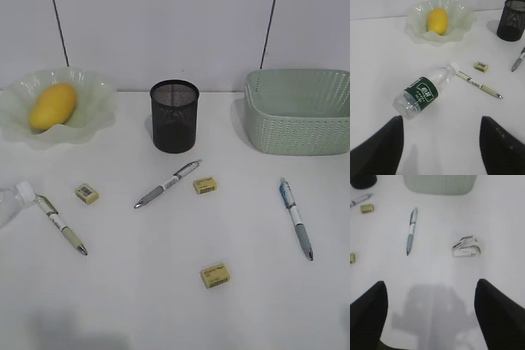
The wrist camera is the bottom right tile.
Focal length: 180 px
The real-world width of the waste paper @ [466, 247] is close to 0.057 metres.
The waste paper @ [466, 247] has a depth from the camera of 0.384 metres.
